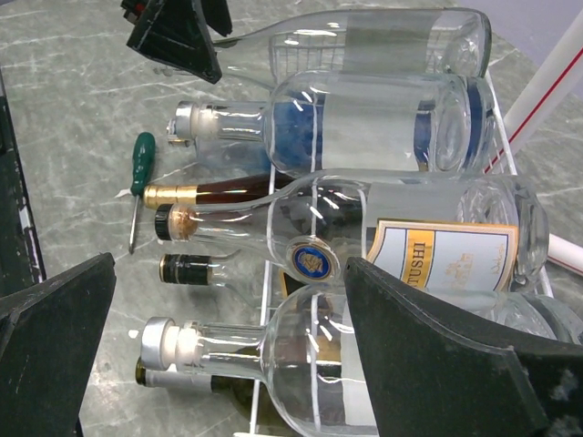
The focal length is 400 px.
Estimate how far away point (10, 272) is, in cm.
45.3
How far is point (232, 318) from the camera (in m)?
0.412
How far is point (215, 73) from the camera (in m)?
0.364
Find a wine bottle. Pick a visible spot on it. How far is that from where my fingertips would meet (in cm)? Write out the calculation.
Where the fingertips would meet: pixel (226, 266), depth ≈ 14.9 cm
Wine bottle: pixel (451, 229), depth ≈ 23.5 cm
Forward = object depth - fingertip depth = 23.5 - 14.9 = 8.6 cm
Right of the fingertips ≈ 13.1 cm
Down from the fingertips ≈ -1.1 cm
Total distance = sqrt(forward^2 + right^2 + down^2) = sqrt(8.6^2 + 13.1^2 + (-1.1)^2) = 15.7 cm
